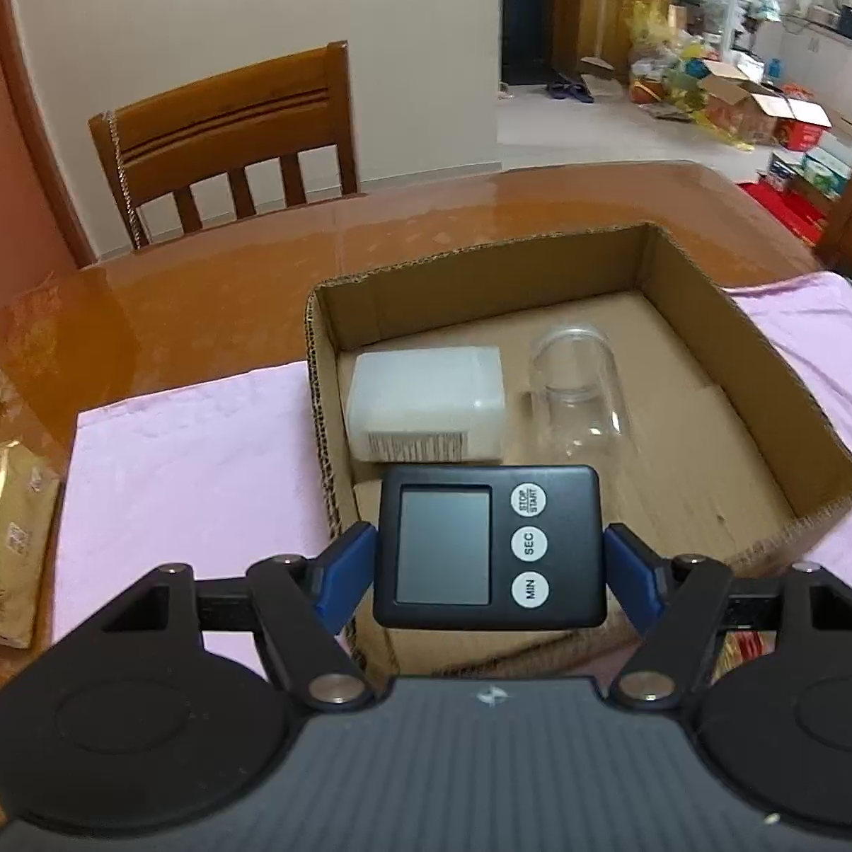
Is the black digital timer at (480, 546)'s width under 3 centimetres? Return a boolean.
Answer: False
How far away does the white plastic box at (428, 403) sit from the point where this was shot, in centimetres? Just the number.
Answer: 27.5
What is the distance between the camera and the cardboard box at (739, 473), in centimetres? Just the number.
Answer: 29.8
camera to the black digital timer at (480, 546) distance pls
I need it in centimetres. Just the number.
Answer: 13.5
